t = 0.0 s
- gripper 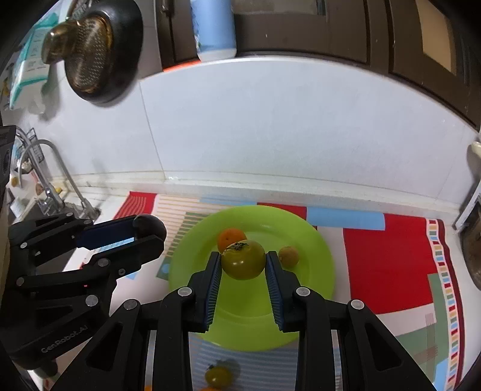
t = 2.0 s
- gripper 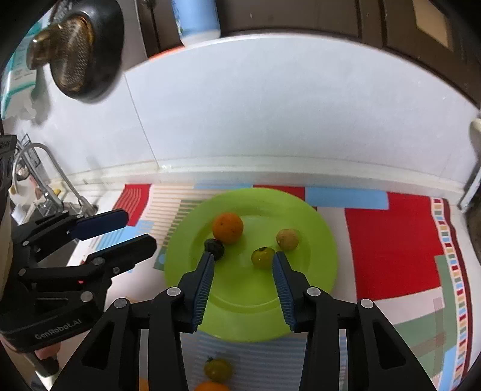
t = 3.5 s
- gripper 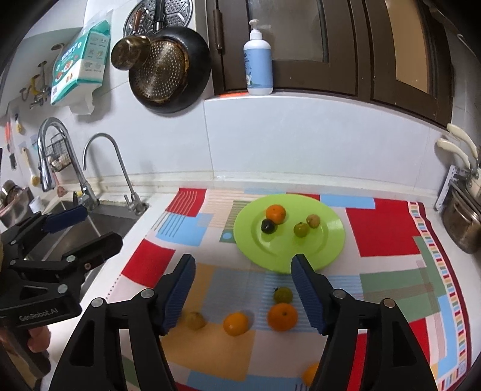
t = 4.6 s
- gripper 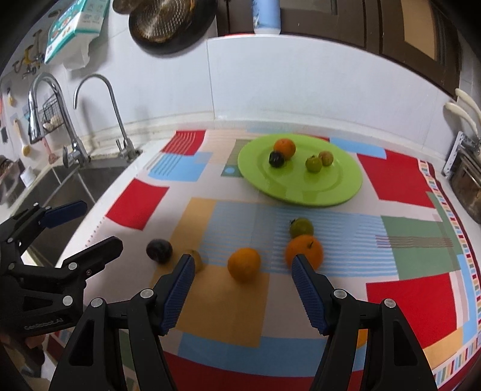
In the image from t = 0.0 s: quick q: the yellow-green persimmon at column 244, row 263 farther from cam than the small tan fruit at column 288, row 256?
nope

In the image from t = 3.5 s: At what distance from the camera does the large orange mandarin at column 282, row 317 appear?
198 mm

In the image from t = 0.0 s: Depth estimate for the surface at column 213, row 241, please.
272 mm

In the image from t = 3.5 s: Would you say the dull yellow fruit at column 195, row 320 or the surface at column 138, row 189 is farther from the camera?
the surface at column 138, row 189

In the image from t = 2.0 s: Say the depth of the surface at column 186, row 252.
237 mm

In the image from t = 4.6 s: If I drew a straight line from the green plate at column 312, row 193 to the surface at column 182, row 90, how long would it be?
380 mm

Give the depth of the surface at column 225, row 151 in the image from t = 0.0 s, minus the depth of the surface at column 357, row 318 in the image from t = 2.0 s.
230 mm

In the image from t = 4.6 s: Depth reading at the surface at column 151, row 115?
427 mm

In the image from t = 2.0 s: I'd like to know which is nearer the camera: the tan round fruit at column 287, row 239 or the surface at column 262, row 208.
the tan round fruit at column 287, row 239

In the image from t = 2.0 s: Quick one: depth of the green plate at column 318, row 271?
195 mm

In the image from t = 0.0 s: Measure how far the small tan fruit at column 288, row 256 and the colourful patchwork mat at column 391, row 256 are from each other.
188 mm

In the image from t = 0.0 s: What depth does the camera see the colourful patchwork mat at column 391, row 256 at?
226 mm

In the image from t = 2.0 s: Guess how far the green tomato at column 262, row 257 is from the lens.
204 mm

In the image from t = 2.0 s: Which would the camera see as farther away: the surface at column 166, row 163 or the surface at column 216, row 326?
the surface at column 166, row 163

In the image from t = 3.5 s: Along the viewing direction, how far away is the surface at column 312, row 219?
350 mm

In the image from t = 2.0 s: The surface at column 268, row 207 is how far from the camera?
272 mm

